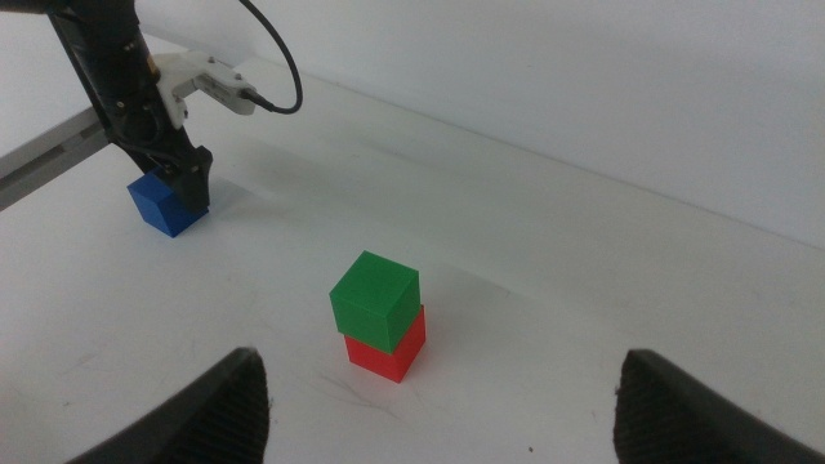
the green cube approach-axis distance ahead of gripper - 29.7 cm
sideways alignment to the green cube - 3.5 cm to the left
